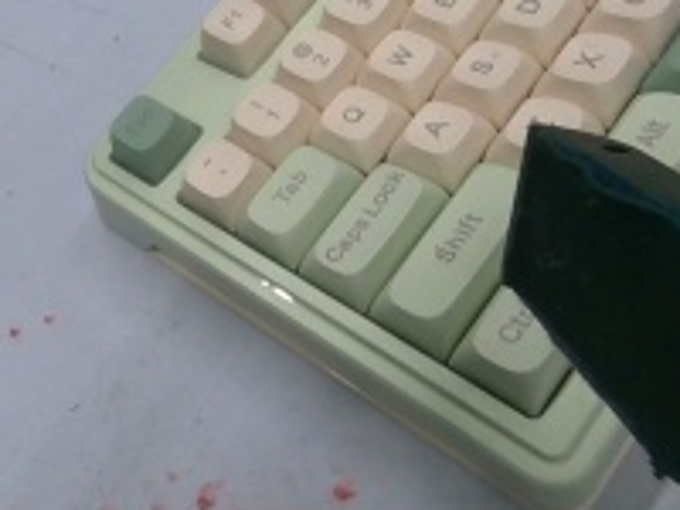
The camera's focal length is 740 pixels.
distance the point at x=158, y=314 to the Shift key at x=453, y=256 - 3.5 inches
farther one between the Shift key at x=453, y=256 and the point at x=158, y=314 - The point at x=158, y=314
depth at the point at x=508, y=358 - 5.5 inches
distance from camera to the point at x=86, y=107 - 9.9 inches
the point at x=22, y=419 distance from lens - 7.6 inches
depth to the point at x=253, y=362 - 7.3 inches
